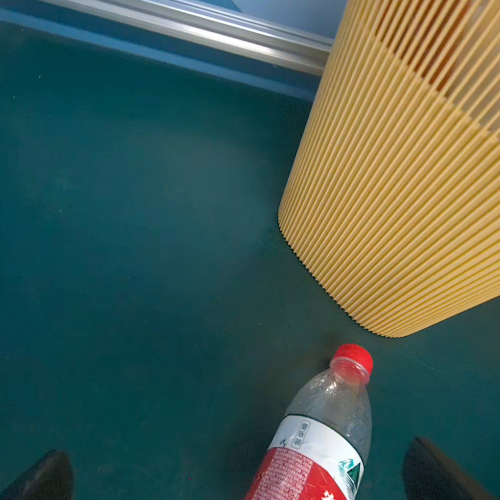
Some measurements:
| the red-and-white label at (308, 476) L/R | Right |
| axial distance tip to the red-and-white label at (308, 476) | 6 centimetres |
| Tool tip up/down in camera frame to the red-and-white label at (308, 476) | Down |
